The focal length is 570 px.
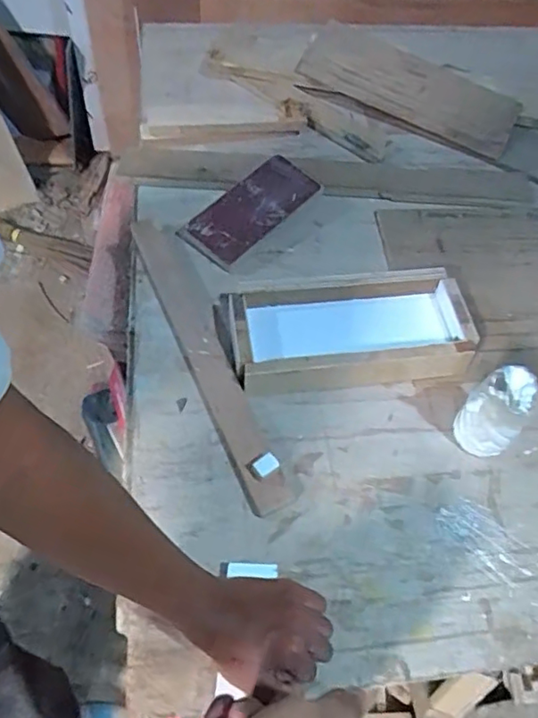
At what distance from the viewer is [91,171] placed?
1.779 metres

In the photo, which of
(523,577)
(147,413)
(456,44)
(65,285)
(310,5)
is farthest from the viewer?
(65,285)

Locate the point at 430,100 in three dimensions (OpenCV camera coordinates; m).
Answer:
(0.268, -0.429, 0.925)

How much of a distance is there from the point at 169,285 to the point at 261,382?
0.630ft

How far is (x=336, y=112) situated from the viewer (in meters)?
0.917

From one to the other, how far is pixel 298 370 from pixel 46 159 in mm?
1476

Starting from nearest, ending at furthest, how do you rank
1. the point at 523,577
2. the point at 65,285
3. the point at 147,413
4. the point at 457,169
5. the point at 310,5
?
the point at 523,577 → the point at 147,413 → the point at 457,169 → the point at 310,5 → the point at 65,285

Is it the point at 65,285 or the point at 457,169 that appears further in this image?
the point at 65,285

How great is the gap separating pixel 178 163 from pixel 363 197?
0.920 feet

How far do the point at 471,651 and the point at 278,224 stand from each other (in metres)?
0.548

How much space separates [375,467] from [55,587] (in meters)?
0.873

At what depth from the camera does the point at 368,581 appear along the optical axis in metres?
0.562

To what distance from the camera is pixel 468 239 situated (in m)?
0.802

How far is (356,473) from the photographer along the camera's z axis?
0.622 meters

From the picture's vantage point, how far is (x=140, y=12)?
140.5cm

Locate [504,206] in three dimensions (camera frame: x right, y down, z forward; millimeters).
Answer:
(344, -222, 814)

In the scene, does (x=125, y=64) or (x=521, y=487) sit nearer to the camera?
(x=521, y=487)

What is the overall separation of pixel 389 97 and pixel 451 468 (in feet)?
2.058

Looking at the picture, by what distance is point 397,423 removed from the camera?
657 mm

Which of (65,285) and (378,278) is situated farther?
(65,285)

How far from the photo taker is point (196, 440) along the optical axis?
632mm

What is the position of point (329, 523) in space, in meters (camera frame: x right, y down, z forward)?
(0.063, 0.170, 0.593)

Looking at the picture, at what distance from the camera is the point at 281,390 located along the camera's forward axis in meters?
0.651
